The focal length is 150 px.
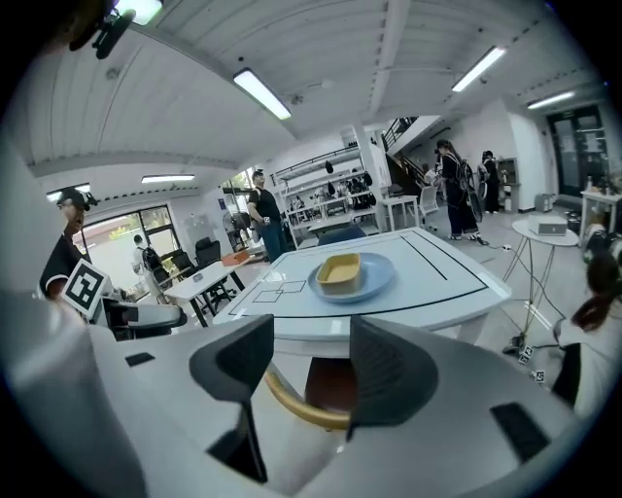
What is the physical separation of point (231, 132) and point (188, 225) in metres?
2.930

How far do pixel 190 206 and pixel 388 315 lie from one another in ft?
17.166

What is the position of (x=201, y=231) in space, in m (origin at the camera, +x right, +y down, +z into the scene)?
(-3.390, -0.477, 3.863)

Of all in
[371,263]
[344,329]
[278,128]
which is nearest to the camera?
[344,329]

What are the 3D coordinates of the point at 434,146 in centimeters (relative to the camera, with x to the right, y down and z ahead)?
(398.7, -326.0, 336.7)

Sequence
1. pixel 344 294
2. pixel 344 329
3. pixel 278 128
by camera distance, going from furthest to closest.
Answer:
pixel 278 128 > pixel 344 294 > pixel 344 329

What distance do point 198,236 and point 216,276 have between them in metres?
3.866

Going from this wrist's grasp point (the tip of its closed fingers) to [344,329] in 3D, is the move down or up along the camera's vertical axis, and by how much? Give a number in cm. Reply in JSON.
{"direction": "down", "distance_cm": 11.1}

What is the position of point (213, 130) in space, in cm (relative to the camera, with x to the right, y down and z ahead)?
(-169.1, -197.9, 183.0)

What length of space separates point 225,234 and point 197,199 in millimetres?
1486

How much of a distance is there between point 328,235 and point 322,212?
2305mm

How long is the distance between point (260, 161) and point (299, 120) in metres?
1.540

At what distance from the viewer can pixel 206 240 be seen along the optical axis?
2.084 metres

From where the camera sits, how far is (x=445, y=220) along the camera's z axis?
2588 mm

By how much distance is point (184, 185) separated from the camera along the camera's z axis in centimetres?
327.3

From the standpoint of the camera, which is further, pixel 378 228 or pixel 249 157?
pixel 249 157

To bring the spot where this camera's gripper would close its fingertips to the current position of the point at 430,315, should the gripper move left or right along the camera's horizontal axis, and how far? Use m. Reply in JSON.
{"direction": "right", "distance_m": 0.229}

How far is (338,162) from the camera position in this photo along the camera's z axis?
295.8cm

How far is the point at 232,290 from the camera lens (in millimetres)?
2273

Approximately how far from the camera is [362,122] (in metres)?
2.624

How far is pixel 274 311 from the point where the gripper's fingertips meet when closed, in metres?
0.315

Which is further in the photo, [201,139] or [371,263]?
[201,139]

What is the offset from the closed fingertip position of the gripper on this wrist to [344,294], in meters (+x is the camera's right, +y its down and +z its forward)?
(0.086, 0.064, 0.241)

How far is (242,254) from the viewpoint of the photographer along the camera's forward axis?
3.906 feet

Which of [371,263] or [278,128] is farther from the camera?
[278,128]

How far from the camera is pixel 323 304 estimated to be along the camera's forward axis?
35.4 cm

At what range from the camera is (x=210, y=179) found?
364.7 cm
